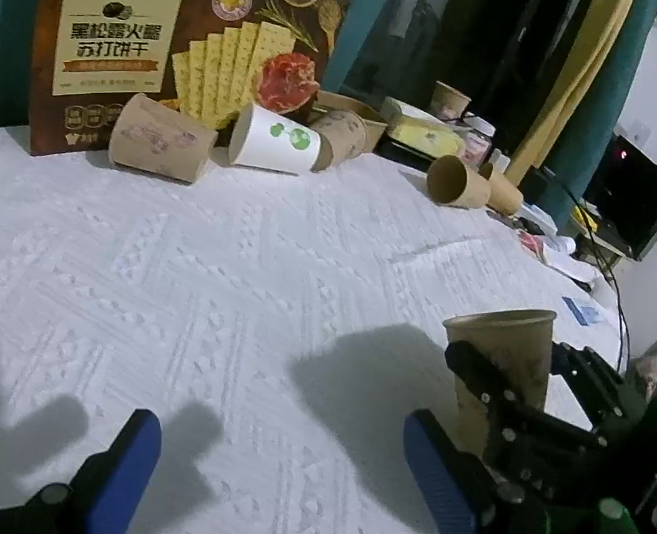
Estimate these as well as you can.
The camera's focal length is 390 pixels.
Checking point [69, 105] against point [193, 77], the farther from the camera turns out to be point [193, 77].
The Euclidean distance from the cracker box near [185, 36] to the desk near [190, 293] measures 25.9 cm.
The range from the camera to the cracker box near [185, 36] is 30.6 cm.
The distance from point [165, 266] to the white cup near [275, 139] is 19.1 cm.
